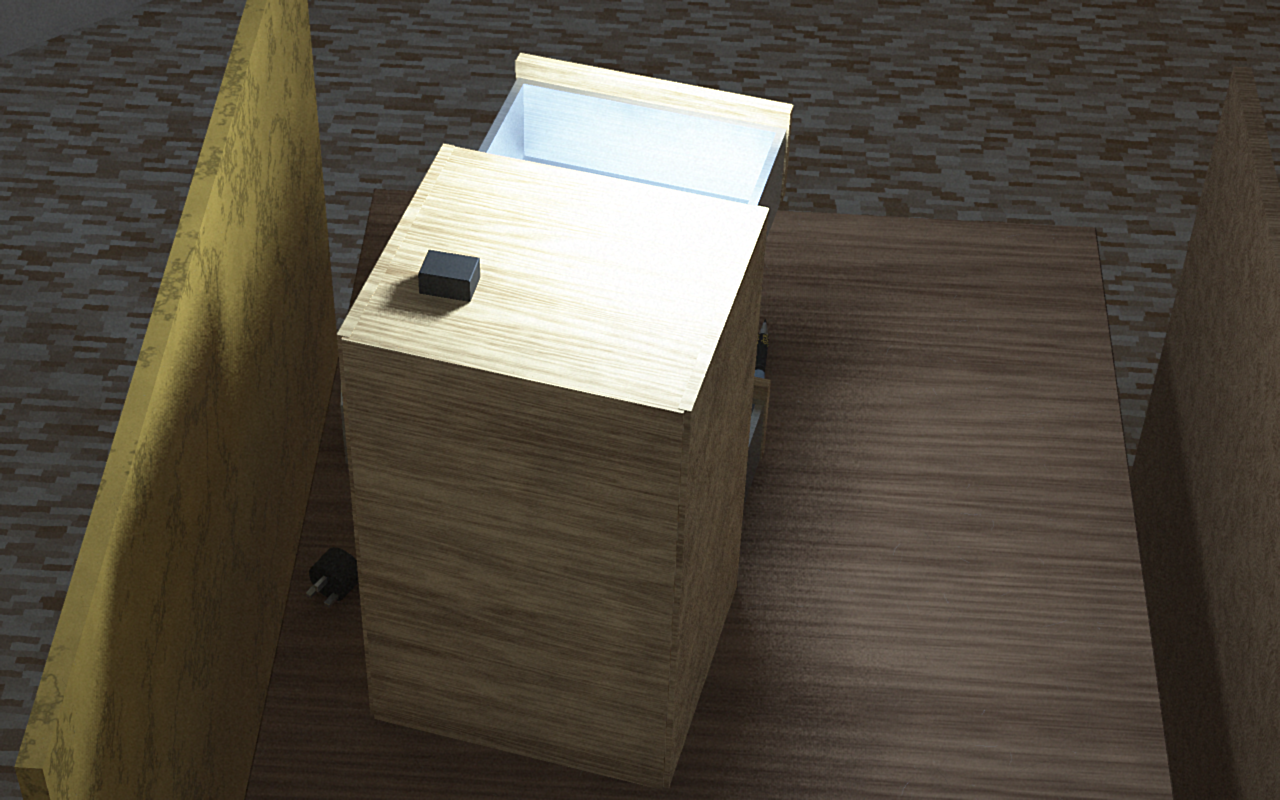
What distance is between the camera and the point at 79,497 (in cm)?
358.1

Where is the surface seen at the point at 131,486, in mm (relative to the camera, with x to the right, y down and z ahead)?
(-407, 69, 1855)

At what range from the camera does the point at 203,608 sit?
7.107 ft

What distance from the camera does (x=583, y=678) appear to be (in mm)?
2030

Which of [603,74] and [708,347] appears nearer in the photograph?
[708,347]

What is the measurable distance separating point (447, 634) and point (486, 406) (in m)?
0.30

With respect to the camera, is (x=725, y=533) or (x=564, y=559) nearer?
(x=564, y=559)

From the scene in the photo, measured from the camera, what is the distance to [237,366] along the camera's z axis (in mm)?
2266

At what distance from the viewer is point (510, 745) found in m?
2.13

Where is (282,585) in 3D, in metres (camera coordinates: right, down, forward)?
(-0.401, 0.208, 2.596)

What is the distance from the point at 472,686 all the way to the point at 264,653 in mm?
495

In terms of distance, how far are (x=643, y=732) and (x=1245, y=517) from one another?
71.8cm

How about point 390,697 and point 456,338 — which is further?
point 390,697

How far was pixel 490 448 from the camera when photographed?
1.86 m

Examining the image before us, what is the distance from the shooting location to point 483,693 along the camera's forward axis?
208.5 centimetres

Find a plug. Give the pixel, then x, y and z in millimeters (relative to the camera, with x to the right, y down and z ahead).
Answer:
[333,575], at (-295, 169, 2231)

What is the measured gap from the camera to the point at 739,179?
2.12 m

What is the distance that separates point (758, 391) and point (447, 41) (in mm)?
2288
